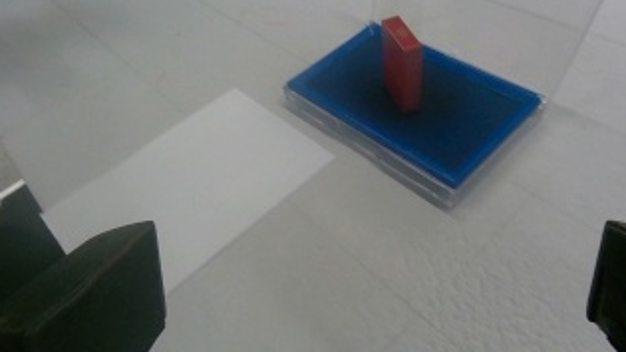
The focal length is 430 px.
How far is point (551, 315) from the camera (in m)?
0.19
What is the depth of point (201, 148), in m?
0.28
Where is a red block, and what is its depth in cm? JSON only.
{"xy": [402, 46], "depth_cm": 22.2}
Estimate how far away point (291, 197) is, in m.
0.25
